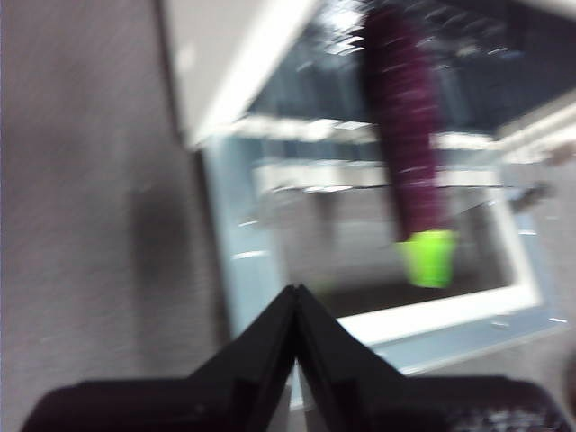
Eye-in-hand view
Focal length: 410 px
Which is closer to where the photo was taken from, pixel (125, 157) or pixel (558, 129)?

Pixel (125, 157) is closer to the camera.

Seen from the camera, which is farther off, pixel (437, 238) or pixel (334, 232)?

Looks like pixel (334, 232).

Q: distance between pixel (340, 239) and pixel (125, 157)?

Approximately 16.5 cm.

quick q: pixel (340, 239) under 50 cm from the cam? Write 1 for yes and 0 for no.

1

